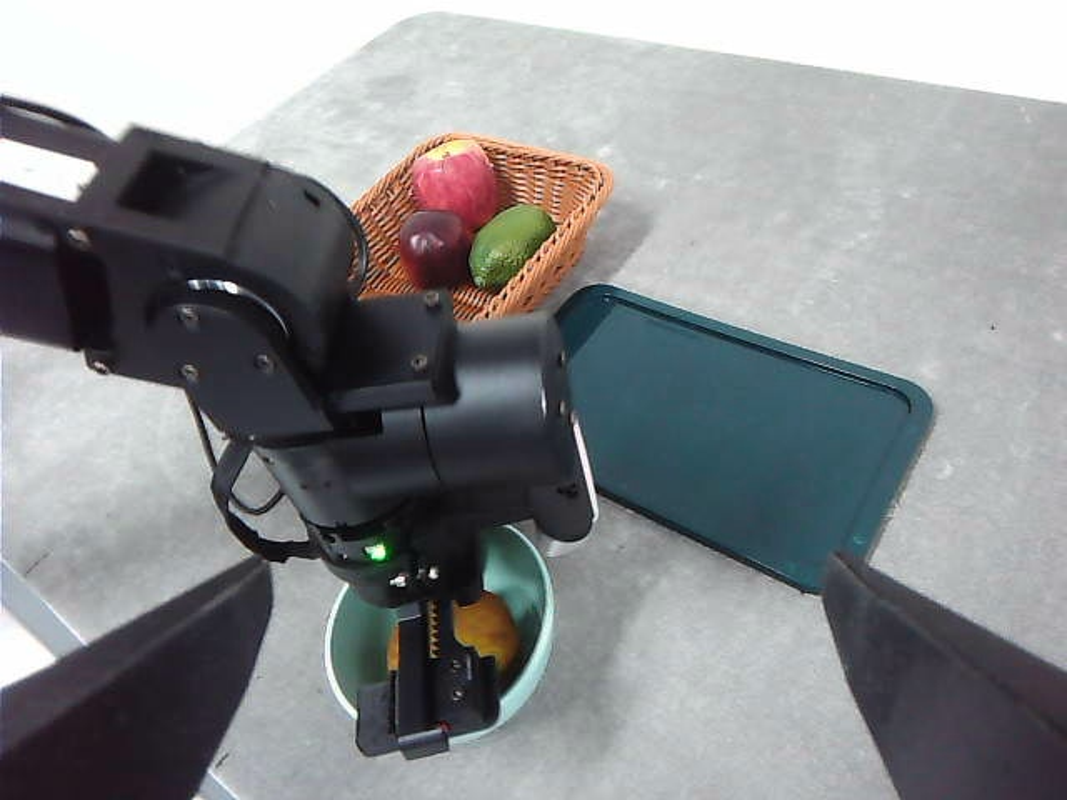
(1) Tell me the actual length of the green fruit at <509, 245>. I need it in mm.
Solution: 76 millimeters
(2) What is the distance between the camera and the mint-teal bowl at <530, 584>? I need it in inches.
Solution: 15.9 inches
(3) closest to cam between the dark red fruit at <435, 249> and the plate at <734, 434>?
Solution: The plate
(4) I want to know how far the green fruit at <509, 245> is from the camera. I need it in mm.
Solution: 559 millimeters
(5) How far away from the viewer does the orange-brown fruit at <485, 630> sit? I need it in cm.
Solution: 38.3 centimeters
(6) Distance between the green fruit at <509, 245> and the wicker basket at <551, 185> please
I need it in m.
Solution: 0.092 meters
